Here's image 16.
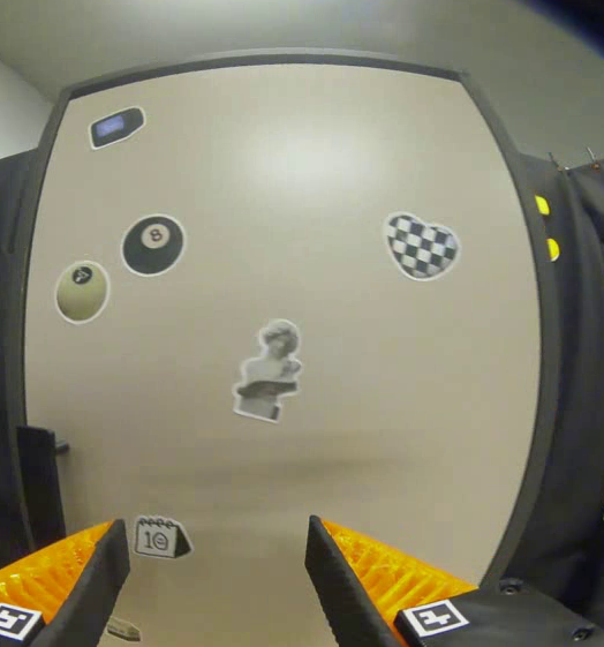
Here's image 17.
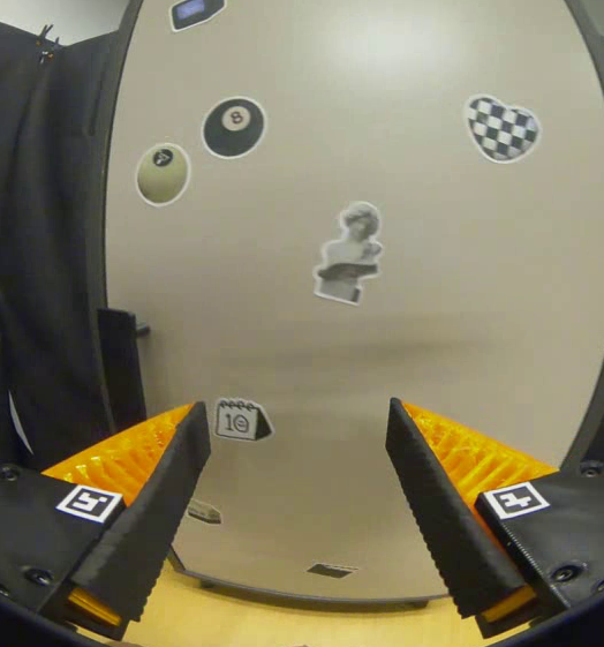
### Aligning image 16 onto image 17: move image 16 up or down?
up

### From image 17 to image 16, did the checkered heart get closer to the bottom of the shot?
yes

